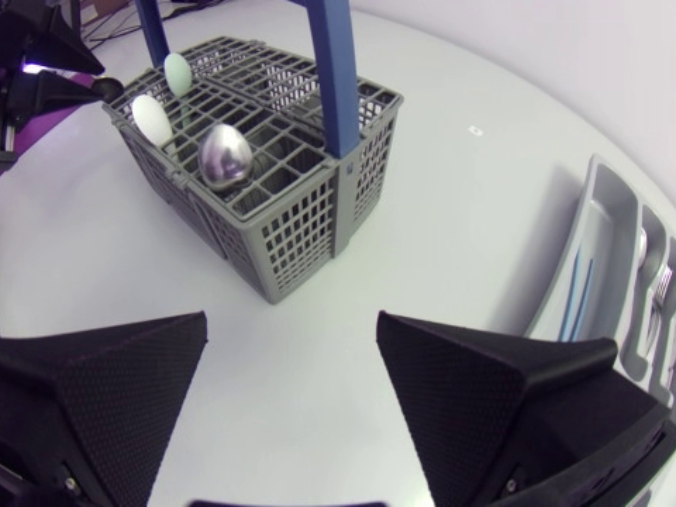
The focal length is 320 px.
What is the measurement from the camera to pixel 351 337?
0.790 ft

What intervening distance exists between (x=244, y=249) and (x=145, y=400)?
4.97 inches

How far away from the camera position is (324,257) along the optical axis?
0.831 ft

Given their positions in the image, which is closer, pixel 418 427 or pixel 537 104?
pixel 418 427

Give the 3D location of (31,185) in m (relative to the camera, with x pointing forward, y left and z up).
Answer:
(0.316, 0.469, 0.101)

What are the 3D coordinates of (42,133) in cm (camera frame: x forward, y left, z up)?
(38.2, 55.6, 22.8)

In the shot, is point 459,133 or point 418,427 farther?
point 459,133

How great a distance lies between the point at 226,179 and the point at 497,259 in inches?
9.78

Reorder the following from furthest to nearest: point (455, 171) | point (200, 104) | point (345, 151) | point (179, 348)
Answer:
point (455, 171), point (200, 104), point (345, 151), point (179, 348)

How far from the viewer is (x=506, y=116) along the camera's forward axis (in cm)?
39.6

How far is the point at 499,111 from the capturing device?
0.400 metres

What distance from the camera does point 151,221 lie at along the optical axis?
0.287 m

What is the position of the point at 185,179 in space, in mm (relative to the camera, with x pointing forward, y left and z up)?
(157, 83, 40)

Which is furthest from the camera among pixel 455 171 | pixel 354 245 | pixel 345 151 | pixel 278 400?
pixel 455 171

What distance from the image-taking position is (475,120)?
38.3 cm

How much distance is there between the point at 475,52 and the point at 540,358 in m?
0.662

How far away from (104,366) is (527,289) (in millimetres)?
311

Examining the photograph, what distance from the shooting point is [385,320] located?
0.339 ft

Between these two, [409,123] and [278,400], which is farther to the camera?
[409,123]

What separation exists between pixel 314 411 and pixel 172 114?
0.783 ft

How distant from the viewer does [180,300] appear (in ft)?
0.813

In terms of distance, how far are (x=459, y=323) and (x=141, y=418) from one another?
24.0 centimetres

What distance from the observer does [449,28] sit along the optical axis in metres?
0.506
